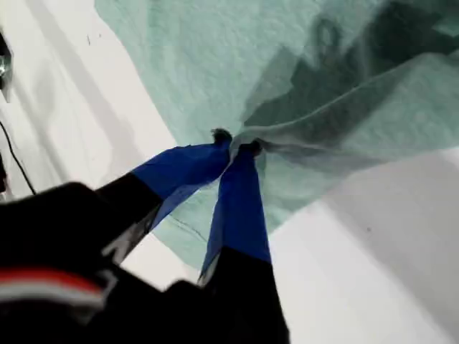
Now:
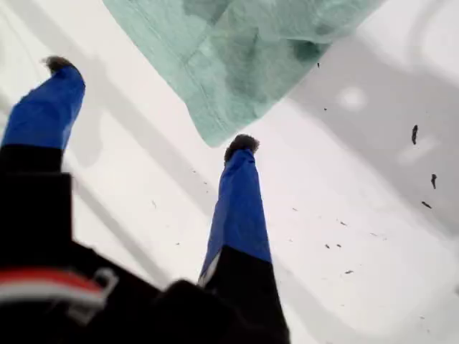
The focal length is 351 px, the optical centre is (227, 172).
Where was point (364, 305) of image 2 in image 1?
out of view
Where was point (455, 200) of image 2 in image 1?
out of view
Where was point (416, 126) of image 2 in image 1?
out of view
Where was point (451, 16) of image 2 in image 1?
out of view
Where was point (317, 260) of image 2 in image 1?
out of view
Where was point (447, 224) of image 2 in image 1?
out of view
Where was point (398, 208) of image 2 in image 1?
out of view
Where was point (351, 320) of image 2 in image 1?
out of view
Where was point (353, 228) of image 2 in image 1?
out of view
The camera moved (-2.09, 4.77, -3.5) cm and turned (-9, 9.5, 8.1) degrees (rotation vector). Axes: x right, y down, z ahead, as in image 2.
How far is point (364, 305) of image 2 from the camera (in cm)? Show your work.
In image 1: out of view, so can't triangulate
Depth by eye ≈ 27.0 cm
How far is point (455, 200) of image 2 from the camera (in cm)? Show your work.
In image 1: out of view, so can't triangulate
Depth by eye ≈ 18.8 cm
